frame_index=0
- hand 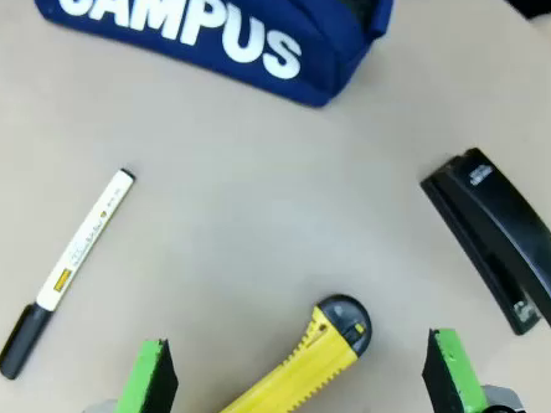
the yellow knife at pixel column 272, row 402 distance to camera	225 millimetres.
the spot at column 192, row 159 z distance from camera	249 millimetres.
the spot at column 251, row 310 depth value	239 millimetres.
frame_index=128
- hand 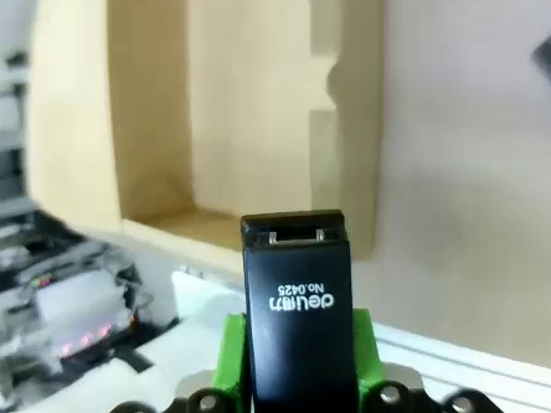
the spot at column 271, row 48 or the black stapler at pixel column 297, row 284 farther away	The spot at column 271, row 48.
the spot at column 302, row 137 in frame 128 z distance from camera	334 millimetres.
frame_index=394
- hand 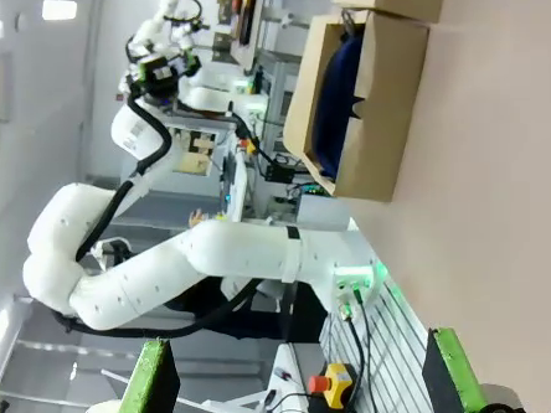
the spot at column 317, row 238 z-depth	915 millimetres.
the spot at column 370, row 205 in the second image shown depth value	291 millimetres.
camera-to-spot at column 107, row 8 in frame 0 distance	234 millimetres.
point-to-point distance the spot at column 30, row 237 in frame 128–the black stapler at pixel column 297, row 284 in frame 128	2504 millimetres.
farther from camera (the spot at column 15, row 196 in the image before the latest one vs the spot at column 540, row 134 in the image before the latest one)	The spot at column 15, row 196 in the image before the latest one.
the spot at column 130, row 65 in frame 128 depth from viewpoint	337 millimetres.
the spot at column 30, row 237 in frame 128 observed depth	2220 millimetres.
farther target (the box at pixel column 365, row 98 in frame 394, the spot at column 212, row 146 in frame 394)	The spot at column 212, row 146 in frame 394.
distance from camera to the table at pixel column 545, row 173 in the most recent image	326 millimetres.
